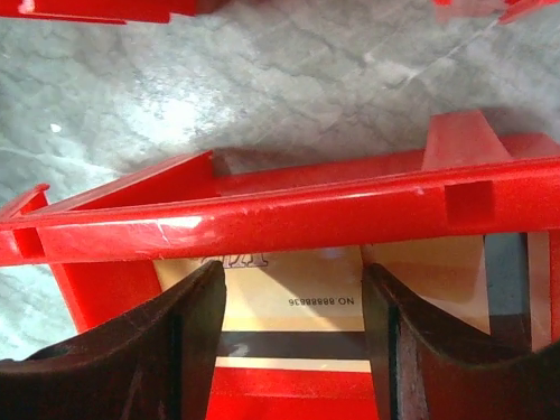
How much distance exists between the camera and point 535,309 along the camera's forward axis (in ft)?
0.426

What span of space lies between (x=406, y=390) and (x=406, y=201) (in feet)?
0.108

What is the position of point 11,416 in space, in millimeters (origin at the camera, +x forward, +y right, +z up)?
(47, -28, -21)

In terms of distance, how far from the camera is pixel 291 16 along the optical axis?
0.140 meters

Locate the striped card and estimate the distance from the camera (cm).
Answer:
[289,316], 16.6 cm

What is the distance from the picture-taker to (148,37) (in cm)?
15.8

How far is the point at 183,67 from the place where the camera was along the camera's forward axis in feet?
0.518

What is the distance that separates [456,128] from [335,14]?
0.177ft

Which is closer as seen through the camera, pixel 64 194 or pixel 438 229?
pixel 438 229

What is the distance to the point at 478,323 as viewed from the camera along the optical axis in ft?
0.465

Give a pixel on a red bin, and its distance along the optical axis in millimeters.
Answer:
[280,214], 75 millimeters

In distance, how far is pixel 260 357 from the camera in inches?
7.04

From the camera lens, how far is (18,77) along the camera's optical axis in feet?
0.598

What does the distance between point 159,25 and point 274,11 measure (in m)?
0.042

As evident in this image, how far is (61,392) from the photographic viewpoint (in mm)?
52

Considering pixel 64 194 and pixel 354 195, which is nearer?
pixel 354 195

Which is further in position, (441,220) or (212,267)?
(212,267)

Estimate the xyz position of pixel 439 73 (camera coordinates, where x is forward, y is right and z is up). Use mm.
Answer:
(131, 48, 41)
